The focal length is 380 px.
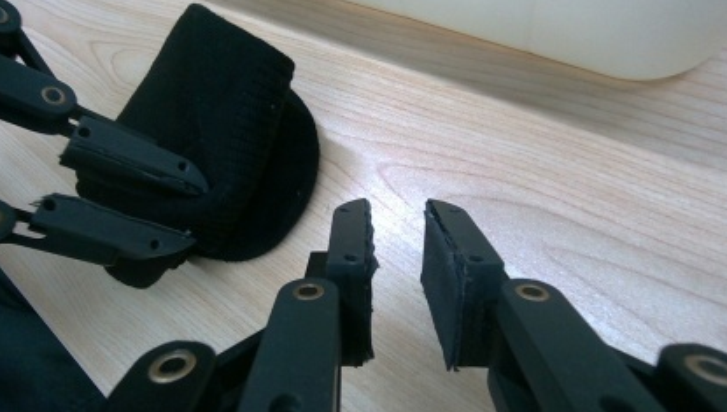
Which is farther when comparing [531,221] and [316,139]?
[316,139]

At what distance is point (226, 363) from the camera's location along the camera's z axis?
60 millimetres

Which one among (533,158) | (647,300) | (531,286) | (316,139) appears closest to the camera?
(531,286)

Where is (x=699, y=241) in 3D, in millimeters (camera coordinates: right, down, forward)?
(102, 11, 115)

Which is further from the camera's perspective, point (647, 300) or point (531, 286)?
point (647, 300)

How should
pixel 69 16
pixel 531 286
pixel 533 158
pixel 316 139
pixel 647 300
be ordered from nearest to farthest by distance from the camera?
pixel 531 286 < pixel 647 300 < pixel 533 158 < pixel 316 139 < pixel 69 16

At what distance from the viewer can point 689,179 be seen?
0.399ft

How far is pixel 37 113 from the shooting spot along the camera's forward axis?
4.28 inches

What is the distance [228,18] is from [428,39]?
120mm

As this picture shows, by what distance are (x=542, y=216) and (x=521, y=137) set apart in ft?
0.10

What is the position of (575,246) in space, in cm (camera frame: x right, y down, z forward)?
(6.9, 1.3, 12.4)

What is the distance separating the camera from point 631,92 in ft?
0.45

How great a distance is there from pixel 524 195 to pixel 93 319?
0.608 ft

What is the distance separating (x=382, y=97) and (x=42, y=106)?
0.12 metres

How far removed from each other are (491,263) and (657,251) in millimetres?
87

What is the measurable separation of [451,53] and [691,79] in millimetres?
86

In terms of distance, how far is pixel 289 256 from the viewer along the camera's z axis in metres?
0.15

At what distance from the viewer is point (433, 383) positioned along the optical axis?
0.394 ft

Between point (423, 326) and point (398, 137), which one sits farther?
point (398, 137)

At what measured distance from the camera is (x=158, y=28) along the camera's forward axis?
233 millimetres

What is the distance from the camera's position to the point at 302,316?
6.1 centimetres

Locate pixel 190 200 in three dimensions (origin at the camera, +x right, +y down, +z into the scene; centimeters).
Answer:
(-6.1, -0.2, 13.3)

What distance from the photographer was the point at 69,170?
20.5 centimetres
